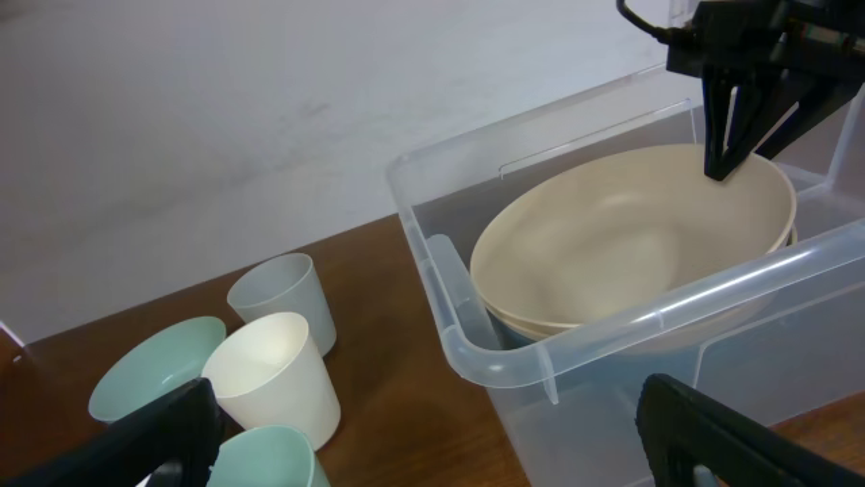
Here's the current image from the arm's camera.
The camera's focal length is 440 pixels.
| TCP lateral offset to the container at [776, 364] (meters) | right: 0.160 |
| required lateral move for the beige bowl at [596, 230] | right |
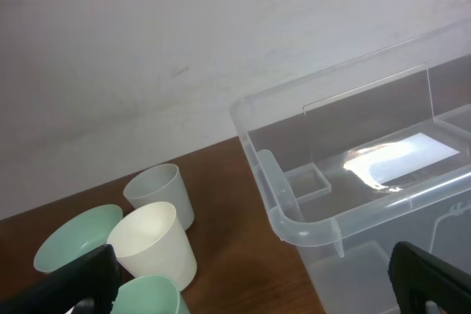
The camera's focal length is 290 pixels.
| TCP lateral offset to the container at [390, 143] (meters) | right: 0.200 |
